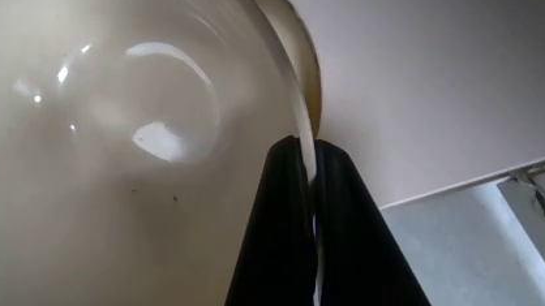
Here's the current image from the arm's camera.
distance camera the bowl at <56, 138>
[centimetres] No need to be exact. 20 centimetres
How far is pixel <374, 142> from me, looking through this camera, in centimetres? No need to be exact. 21 centimetres
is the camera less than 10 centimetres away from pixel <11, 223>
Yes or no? no
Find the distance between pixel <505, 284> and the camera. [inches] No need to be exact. 21 inches
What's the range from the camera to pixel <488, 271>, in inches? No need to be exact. 21 inches
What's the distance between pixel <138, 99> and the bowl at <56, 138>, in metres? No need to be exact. 0.04 metres
